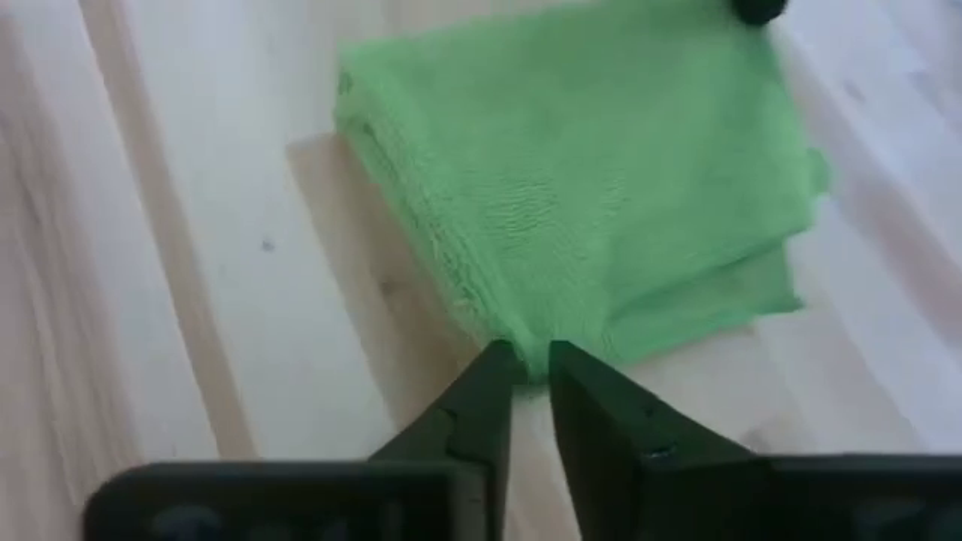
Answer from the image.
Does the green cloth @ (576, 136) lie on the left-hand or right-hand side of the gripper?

Right

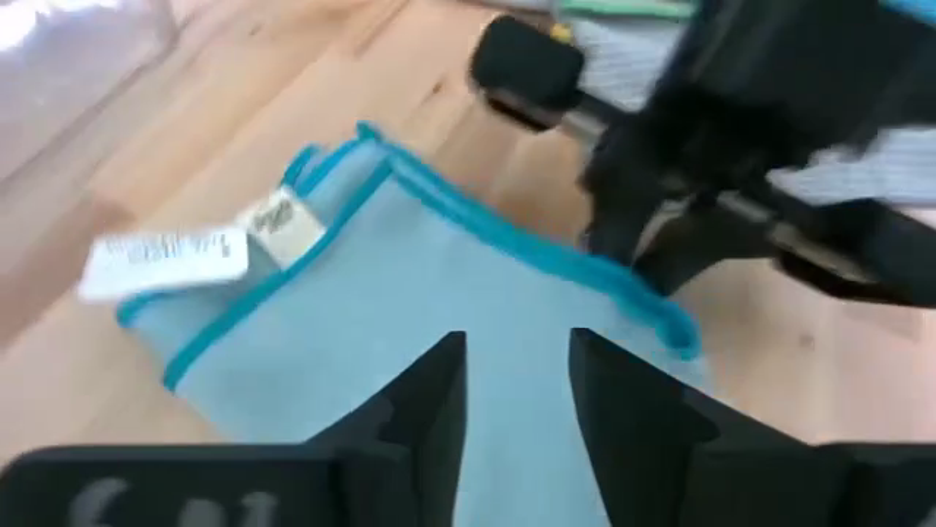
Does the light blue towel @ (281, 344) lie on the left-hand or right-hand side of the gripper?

Left

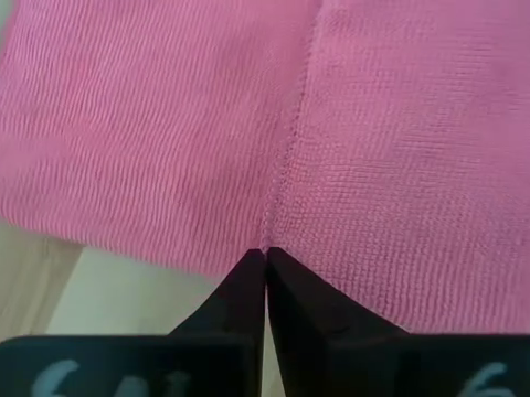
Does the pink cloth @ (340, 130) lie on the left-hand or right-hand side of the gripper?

Right

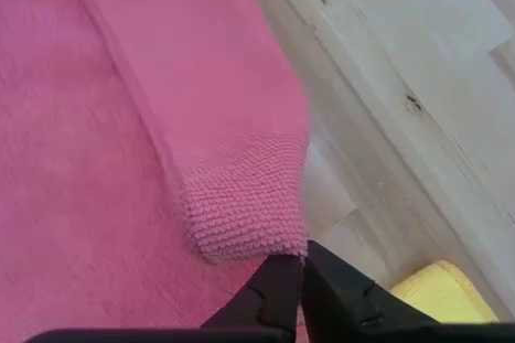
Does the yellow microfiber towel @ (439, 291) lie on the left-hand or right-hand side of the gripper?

Right

